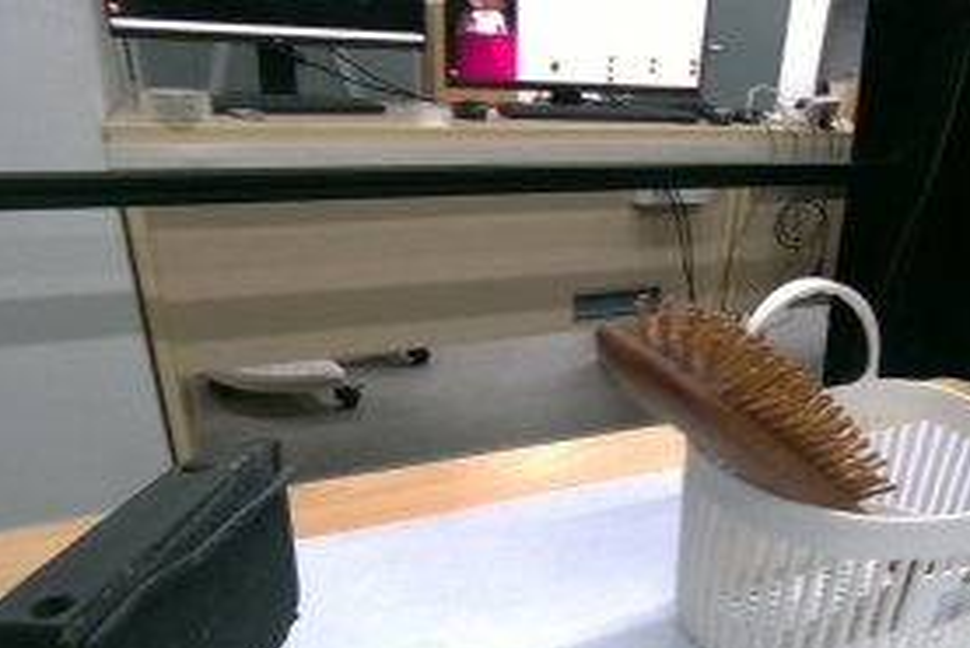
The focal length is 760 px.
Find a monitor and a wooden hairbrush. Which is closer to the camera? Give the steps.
Monitor: pixel (562, 47), depth ≈ 169.1 cm
Wooden hairbrush: pixel (709, 376), depth ≈ 26.0 cm
Depths: 26.0 < 169.1
Closer to the camera: wooden hairbrush
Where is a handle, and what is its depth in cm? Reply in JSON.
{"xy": [807, 288], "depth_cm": 34.3}
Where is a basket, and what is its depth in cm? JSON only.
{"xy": [835, 600], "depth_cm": 29.4}
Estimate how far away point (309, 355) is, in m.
1.440
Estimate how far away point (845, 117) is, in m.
1.718
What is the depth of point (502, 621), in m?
0.365
